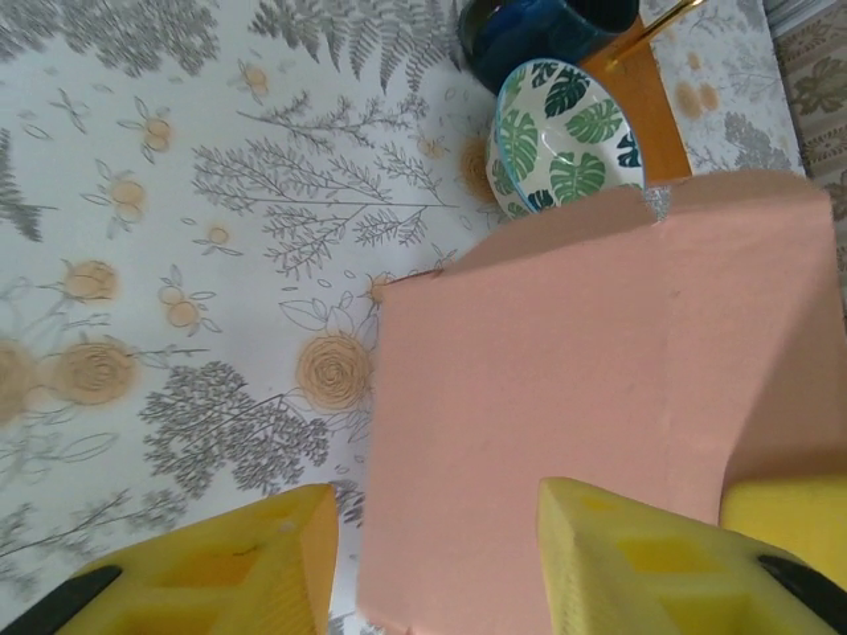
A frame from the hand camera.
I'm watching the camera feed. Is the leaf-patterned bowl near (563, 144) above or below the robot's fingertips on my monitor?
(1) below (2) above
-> 2
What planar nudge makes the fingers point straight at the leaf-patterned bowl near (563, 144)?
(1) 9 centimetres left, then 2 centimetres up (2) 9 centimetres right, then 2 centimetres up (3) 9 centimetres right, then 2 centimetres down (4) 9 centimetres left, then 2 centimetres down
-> 2
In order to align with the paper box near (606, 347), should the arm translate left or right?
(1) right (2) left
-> 1
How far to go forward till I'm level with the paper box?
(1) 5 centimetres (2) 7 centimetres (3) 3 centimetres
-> 2
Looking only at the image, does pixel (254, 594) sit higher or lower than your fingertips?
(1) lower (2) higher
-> 1
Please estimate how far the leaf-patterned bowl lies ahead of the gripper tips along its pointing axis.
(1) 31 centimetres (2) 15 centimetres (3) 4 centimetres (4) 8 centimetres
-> 1
